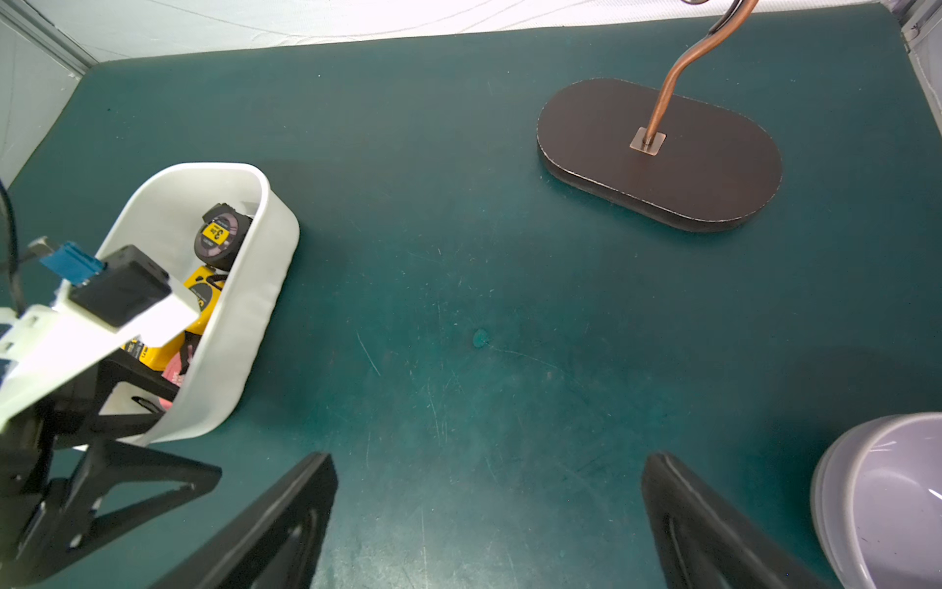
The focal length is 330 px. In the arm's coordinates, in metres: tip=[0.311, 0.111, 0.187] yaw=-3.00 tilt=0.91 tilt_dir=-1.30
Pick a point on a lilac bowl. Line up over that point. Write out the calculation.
Lilac bowl: pixel (866, 489)
Spot straight below the gripper: (520, 460)
Gap right in the image ~ 0.214 m
Gap up in the image ~ -0.012 m
Image right, in the arm's axes = (cos(yaw), sin(yaw)) = (cos(-3.00), sin(-3.00)) = (-0.990, -0.141)
Image up, in the arm's axes = (-sin(yaw), cos(yaw)) = (0.141, -0.990)
Move = gap right * image right + gap up * image up = 0.214 * (-0.990, -0.141) + (-0.012) * (0.141, -0.990) = (-0.214, -0.018) m
Goal = tip + move = (0.311, 0.111) + (-0.214, -0.018) = (0.097, 0.093) m
Distance to move = sqrt((-0.214)**2 + (-0.018)**2) = 0.215 m
Lined up to begin with (within 0.02 m)? 0.215 >= 0.02, so no
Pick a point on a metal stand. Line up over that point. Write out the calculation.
Metal stand: pixel (663, 152)
Spot straight below the gripper: (520, 460)
Gap right in the image ~ 0.145 m
Gap up in the image ~ 0.248 m
Image right, in the arm's axes = (cos(yaw), sin(yaw)) = (cos(-3.00), sin(-3.00)) = (-0.990, -0.141)
Image up, in the arm's axes = (-sin(yaw), cos(yaw)) = (0.141, -0.990)
Move = gap right * image right + gap up * image up = 0.145 * (-0.990, -0.141) + 0.248 * (0.141, -0.990) = (-0.109, -0.266) m
Goal = tip + move = (0.311, 0.111) + (-0.109, -0.266) = (0.202, -0.155) m
Distance to move = sqrt((-0.109)**2 + (-0.266)**2) = 0.287 m
Lined up to begin with (within 0.02 m)? 0.287 >= 0.02, so no
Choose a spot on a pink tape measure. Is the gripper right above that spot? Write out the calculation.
Pink tape measure: pixel (175, 370)
Spot straight below the gripper: (520, 460)
Gap right in the image ~ -0.312 m
Gap up in the image ~ 0.066 m
Image right, in the arm's axes = (cos(yaw), sin(yaw)) = (cos(-3.00), sin(-3.00)) = (-0.990, -0.141)
Image up, in the arm's axes = (-sin(yaw), cos(yaw)) = (0.141, -0.990)
Move = gap right * image right + gap up * image up = -0.312 * (-0.990, -0.141) + 0.066 * (0.141, -0.990) = (0.318, -0.021) m
Goal = tip + move = (0.311, 0.111) + (0.318, -0.021) = (0.629, 0.090) m
Distance to move = sqrt(0.318**2 + (-0.021)**2) = 0.319 m
Lined up (within 0.02 m)? 0.319 >= 0.02, so no
